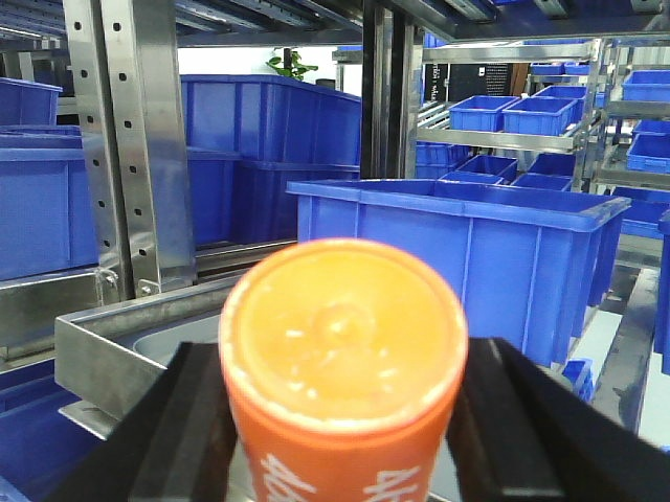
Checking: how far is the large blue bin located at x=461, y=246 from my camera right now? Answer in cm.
55 cm or so.
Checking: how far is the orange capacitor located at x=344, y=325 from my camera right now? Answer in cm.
9 cm or so.
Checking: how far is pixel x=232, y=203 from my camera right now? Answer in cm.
100 cm or so.
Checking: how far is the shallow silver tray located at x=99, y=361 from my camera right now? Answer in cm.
50 cm or so.
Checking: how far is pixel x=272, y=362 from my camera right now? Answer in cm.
9 cm or so.
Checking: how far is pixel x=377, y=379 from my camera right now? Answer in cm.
9 cm or so.
